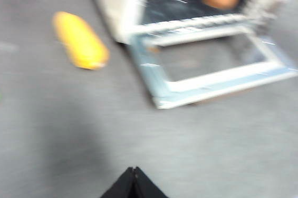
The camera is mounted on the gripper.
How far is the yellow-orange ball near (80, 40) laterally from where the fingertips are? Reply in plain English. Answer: Relative to the jaws, the side-to-side position of the yellow-orange ball near (80, 40) is 92 millimeters left.
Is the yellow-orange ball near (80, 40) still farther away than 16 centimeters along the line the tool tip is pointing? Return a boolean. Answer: True
